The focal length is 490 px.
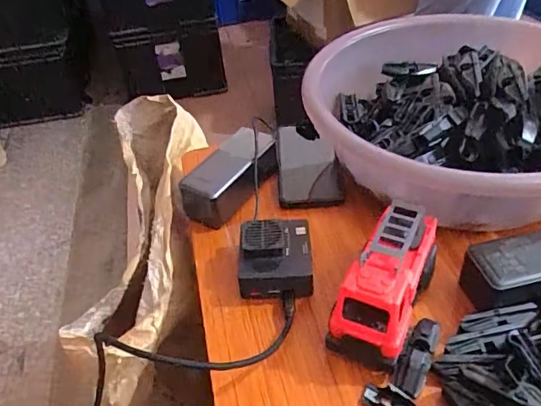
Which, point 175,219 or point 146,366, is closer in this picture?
point 146,366

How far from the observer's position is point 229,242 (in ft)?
1.833

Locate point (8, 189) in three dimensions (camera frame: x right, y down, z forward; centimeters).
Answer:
(-95.3, -4.9, 181.4)

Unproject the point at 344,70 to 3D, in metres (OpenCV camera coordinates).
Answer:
(0.097, -0.173, 0.634)

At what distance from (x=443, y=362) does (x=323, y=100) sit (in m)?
0.351

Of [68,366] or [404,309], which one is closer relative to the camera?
[404,309]

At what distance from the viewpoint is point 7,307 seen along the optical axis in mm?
1410

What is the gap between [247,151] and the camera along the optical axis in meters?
0.580

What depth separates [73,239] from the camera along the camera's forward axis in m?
1.626

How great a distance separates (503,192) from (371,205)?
0.161 meters

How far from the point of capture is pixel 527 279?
1.365 feet

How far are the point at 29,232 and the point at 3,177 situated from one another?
1.223 feet

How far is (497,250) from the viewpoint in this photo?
43.8 centimetres

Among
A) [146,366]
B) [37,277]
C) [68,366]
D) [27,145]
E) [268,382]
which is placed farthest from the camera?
[27,145]

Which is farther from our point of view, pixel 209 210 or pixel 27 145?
pixel 27 145

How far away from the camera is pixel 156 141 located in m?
0.818

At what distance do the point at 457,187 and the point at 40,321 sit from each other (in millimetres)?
1246

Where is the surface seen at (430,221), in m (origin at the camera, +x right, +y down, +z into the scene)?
(0.156, 0.018, 0.472)

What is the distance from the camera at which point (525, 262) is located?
42.9 centimetres

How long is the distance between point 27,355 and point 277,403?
1089 mm

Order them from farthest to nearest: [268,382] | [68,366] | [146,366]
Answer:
[68,366] → [146,366] → [268,382]

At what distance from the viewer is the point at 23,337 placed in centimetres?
131.2

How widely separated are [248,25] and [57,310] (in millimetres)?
1874
